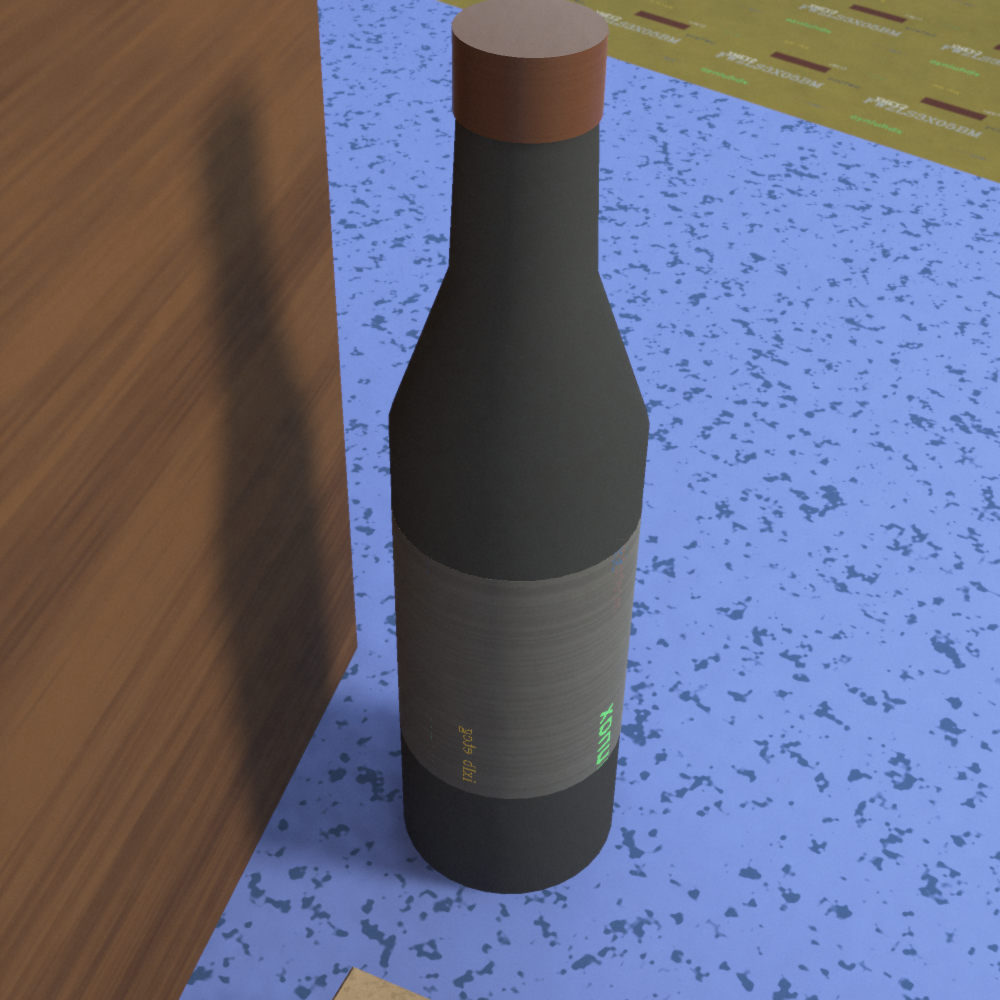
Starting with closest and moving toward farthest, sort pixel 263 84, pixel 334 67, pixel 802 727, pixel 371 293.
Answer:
pixel 263 84 → pixel 802 727 → pixel 371 293 → pixel 334 67

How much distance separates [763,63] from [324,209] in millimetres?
2561

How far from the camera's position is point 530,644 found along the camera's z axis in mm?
354

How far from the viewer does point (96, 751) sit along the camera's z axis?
31.3 centimetres

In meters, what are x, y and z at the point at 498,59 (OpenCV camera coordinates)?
(0.000, -0.081, 0.281)

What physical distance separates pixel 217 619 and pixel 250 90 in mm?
123

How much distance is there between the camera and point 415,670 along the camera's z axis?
377 mm

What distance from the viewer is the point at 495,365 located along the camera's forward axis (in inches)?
12.49

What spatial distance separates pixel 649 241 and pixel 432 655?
0.368 m

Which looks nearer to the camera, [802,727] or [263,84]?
[263,84]

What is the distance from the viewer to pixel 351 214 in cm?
70.5

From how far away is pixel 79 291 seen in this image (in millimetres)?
271

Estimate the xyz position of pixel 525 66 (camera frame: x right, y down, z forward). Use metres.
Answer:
(0.005, -0.080, 0.280)

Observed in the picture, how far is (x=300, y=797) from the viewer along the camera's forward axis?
0.439 metres

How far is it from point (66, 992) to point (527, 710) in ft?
0.397

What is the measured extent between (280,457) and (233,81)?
103mm

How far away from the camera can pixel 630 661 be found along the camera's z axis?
0.483 m

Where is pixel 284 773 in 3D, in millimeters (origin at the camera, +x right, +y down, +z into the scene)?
(-62, 79, 437)

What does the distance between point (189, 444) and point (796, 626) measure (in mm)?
240

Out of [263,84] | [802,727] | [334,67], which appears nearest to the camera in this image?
[263,84]

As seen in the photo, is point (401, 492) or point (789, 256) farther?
point (789, 256)

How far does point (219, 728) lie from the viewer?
38.0 centimetres
